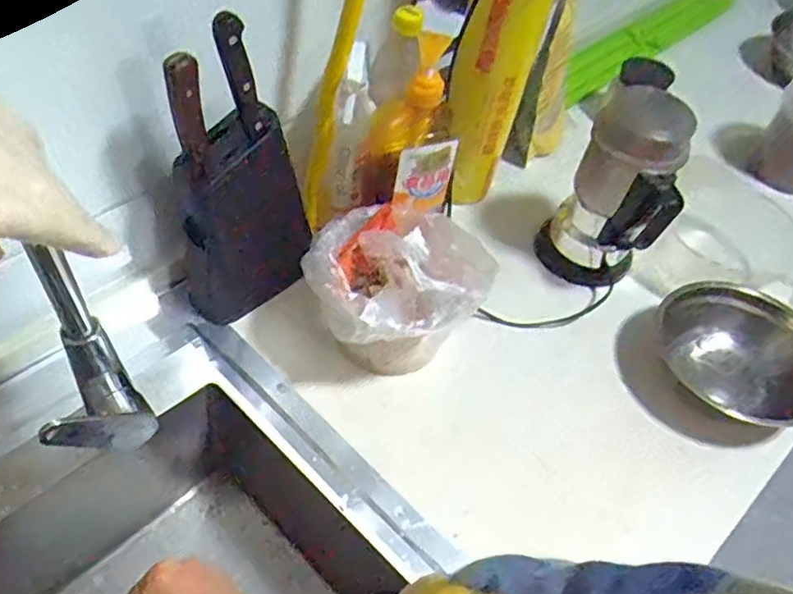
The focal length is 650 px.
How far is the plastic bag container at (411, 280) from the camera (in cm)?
68.0
